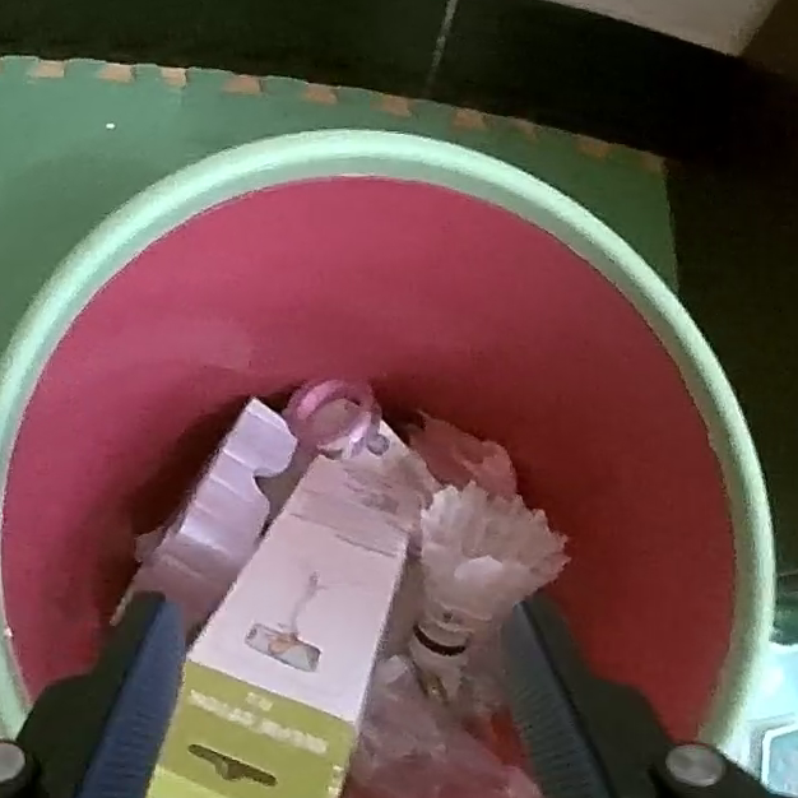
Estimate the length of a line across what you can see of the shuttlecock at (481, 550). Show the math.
True size ~ 7.5 cm
Edge pixels: (413, 633), (522, 503)
Apparent size = sqrt((522 - 413)**2 + (633 - 503)**2) = 170 px
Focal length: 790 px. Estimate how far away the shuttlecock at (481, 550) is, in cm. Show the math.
Distance = focal length * true size / apparent size = 790 * 7.5 / 170 = 34.9 cm
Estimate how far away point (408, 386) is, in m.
0.386
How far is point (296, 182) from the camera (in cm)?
24.4
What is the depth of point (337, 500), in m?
0.331
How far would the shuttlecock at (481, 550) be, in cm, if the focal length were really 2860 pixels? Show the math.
Distance = focal length * true size / apparent size = 2860 * 7.5 / 170 = 126.2 cm
